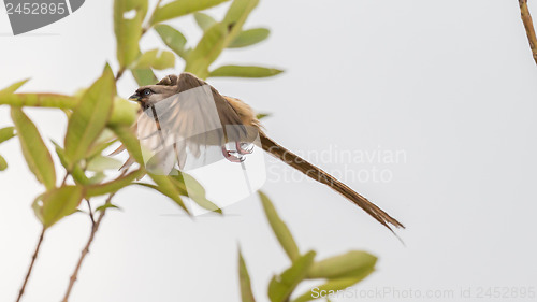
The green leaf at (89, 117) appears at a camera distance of 89 cm.
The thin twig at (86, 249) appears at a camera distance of 109 cm.
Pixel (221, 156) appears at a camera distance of 115 cm.
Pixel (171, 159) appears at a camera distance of 105 cm.
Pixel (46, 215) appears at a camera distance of 93 cm.
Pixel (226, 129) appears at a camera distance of 113 cm.
